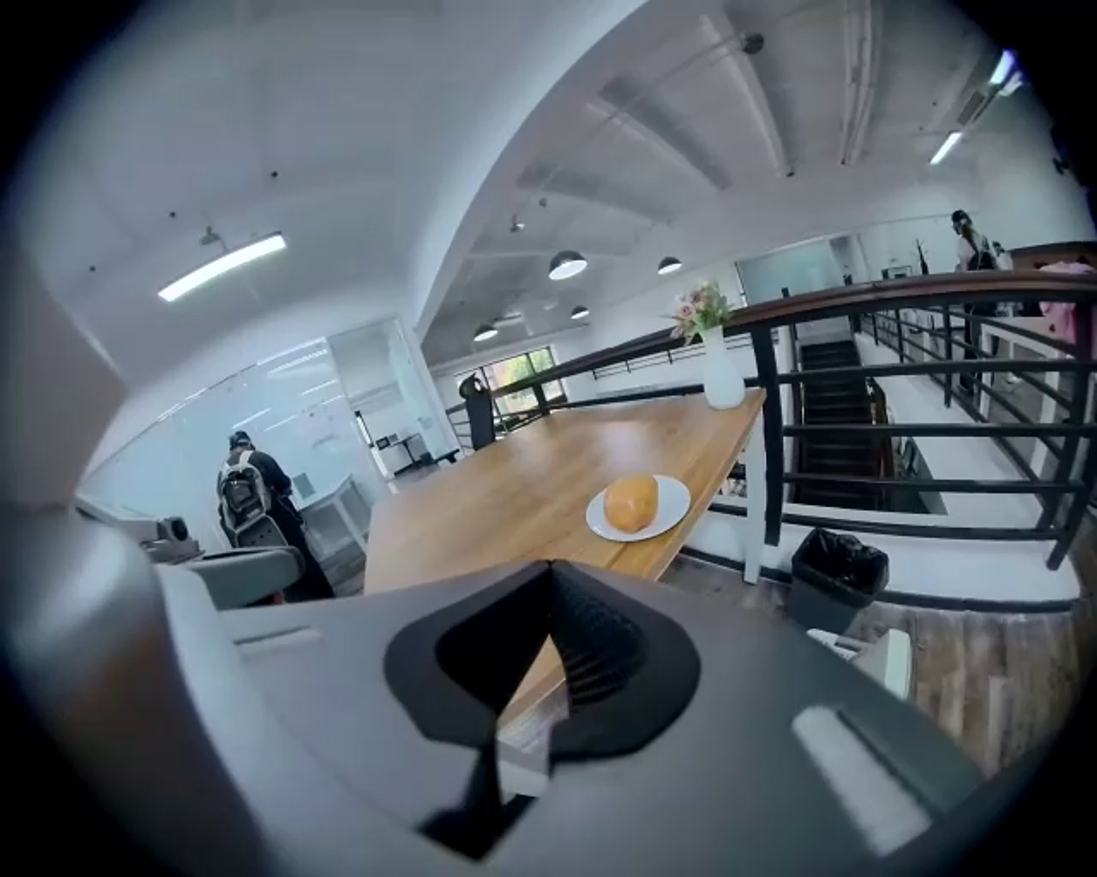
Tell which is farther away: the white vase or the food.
the white vase
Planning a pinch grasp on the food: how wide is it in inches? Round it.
About 3 in.
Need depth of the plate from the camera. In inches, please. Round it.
14 in or so.
